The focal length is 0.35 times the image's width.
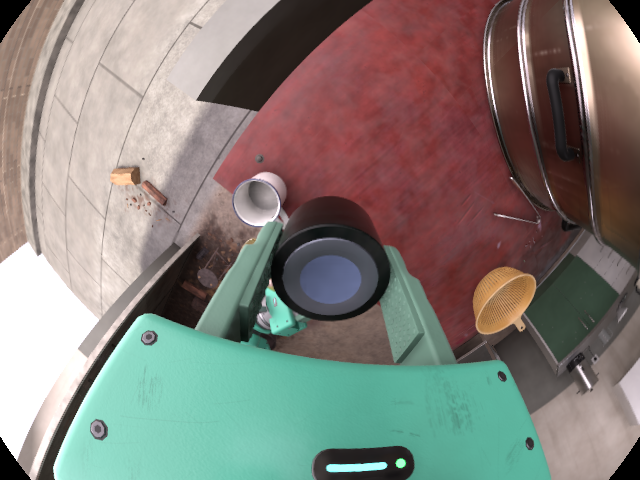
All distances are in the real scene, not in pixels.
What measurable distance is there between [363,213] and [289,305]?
67 mm

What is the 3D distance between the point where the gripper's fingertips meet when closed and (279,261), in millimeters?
47

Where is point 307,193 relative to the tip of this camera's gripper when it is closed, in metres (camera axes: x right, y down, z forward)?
(-0.032, -0.095, 0.297)

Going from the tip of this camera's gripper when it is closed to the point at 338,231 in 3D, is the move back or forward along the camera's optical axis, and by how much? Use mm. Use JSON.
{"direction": "back", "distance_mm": 46}

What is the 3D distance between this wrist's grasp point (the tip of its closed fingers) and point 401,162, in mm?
337

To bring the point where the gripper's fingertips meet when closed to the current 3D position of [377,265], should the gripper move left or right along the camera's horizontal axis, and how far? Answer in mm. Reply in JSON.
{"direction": "right", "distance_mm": 21}

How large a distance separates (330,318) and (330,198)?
0.071 metres

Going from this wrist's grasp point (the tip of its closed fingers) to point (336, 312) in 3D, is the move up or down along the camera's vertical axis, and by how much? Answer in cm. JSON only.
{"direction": "down", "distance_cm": 3.8}

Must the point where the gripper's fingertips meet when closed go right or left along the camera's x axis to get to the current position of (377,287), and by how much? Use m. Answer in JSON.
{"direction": "right", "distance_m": 0.023}

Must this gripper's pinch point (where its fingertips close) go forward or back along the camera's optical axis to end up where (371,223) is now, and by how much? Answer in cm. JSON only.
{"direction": "back", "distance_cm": 2.0}

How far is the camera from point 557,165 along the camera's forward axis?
0.223m

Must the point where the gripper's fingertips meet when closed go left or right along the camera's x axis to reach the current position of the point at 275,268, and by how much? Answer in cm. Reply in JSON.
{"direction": "left", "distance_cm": 2.9}

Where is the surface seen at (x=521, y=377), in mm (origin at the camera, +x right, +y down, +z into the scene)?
(2298, 1568, 1494)

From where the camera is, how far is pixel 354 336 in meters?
1.901

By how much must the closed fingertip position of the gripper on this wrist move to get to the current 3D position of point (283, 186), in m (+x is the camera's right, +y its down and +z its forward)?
(-0.076, -0.104, 0.272)

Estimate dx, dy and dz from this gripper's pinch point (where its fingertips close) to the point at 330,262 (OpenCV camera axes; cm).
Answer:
(-0.2, 0.8, -3.9)

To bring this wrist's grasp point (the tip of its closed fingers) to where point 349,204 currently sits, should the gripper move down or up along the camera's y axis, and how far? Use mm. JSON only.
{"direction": "up", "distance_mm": 23}

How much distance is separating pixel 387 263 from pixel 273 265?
0.056 m

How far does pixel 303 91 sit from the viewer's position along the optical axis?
350 mm

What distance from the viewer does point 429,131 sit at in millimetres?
371
